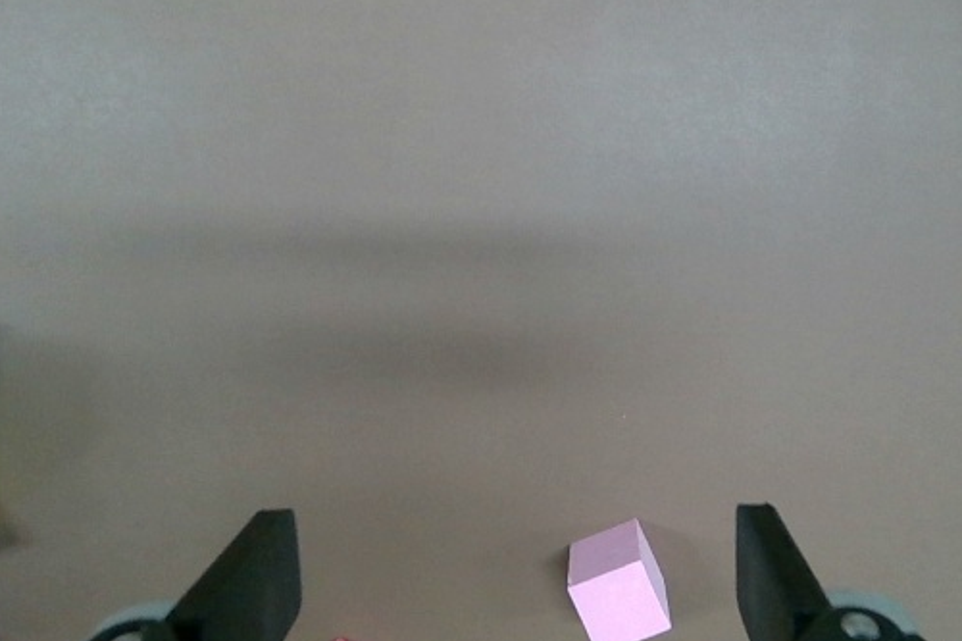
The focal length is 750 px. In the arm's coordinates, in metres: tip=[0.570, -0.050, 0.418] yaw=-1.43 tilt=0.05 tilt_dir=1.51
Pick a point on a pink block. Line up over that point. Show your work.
Pink block: pixel (616, 589)
Where the gripper would land: (577, 261)
Error right in the picture ≈ 0.028 m
Error up in the picture ≈ -0.236 m
Picture right, in the arm's axes = (cos(yaw), sin(yaw)) = (cos(-1.43), sin(-1.43)) = (0.140, -0.990)
Picture up, in the arm's axes = (-sin(yaw), cos(yaw)) = (0.990, 0.140)
Move = error right · picture right + error up · picture up = 0.028 · (0.140, -0.990) + (-0.236) · (0.990, 0.140) = (-0.230, -0.061) m
Target = tip + move = (0.570, -0.050) + (-0.230, -0.061) = (0.340, -0.111) m
Length of the move = √((-0.230)² + (-0.061)²) = 0.238 m
Lined up already (within 0.02 m)? 0.238 ≥ 0.02, so no
